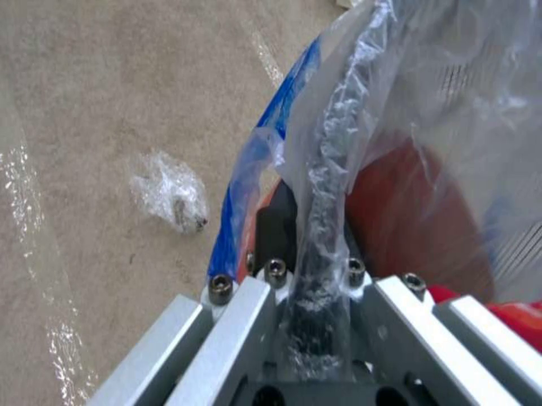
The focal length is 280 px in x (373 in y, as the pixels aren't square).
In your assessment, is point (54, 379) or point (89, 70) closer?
point (54, 379)

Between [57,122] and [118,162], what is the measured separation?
0.115 metres

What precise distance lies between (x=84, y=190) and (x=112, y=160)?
0.198 feet

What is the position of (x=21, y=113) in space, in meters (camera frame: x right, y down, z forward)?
(-0.430, -0.115, 0.472)

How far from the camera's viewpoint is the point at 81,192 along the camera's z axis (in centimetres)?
46.1

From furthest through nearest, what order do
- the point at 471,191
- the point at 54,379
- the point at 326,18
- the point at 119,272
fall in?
the point at 326,18
the point at 119,272
the point at 54,379
the point at 471,191

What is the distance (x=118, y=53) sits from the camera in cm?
57.9

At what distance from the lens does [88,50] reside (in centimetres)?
55.7

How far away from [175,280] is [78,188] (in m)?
0.199

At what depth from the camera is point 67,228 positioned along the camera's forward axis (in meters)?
0.436

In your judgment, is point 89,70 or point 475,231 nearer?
point 475,231

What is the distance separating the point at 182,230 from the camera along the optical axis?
1.558ft

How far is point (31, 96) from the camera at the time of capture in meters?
0.487

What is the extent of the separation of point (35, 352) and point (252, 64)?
598 mm

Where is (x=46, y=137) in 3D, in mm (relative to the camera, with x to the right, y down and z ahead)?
(-388, -84, 472)

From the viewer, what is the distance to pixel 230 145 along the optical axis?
595mm

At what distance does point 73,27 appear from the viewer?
0.563m

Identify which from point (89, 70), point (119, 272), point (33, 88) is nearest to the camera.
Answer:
point (119, 272)

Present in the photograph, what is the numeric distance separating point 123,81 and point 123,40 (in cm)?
8.6

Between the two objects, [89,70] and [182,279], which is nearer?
[182,279]

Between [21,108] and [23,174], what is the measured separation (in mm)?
100

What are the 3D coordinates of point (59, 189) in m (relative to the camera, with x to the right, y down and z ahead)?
(-0.349, -0.016, 0.451)

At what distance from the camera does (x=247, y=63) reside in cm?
69.8
